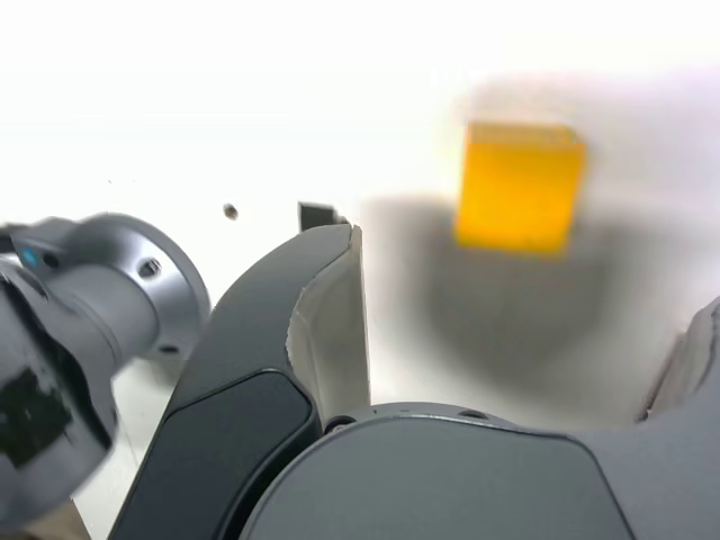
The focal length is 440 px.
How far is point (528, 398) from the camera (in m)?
0.246
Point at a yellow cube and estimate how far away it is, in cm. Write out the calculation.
Position in the image: (521, 187)
Endpoints: (460, 179), (578, 191)
Apparent size = sqrt((578 - 460)^2 + (191 - 179)^2) = 119 px
Actual size: about 4.1 cm
Depth = focal length * actual size / apparent size = 440 * 4.1 / 119 = 15.2 cm
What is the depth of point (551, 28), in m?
0.162
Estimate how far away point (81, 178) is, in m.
0.257
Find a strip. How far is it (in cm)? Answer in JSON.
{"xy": [318, 213], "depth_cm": 22.6}
